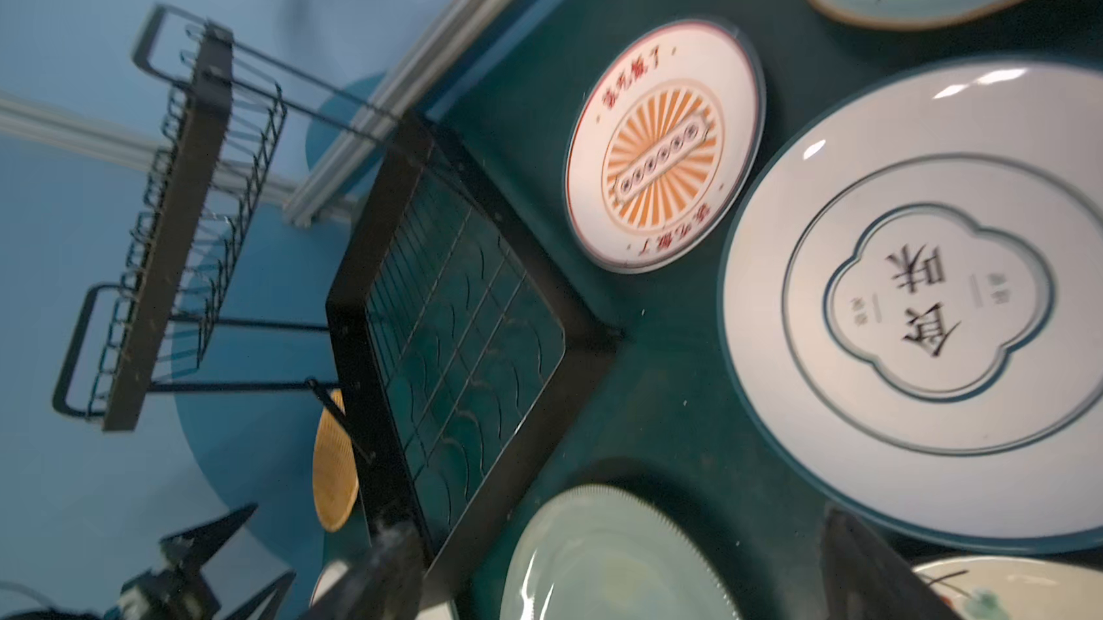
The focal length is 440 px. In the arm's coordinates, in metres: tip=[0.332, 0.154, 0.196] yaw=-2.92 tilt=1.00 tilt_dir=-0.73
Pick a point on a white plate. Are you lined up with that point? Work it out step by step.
White plate: at (978, 288)
Going straight down, the gripper lands at: (828, 477)
Error right in the image ≈ 0.070 m
Error up in the image ≈ 0.078 m
Image right, in the arm's axes = (cos(yaw), sin(yaw)) = (cos(-2.92), sin(-2.92)) = (-0.976, -0.220)
Image up, in the arm's axes = (-sin(yaw), cos(yaw)) = (0.220, -0.976)
Move = error right · image right + error up · image up = 0.070 · (-0.976, -0.220) + 0.078 · (0.220, -0.976) = (-0.051, -0.092) m
Target = tip + move = (0.332, 0.154) + (-0.051, -0.092) = (0.281, 0.062) m
Length of the move = √((-0.051)² + (-0.092)²) = 0.105 m
Lined up (within 0.02 m)? 0.105 ≥ 0.02, so no
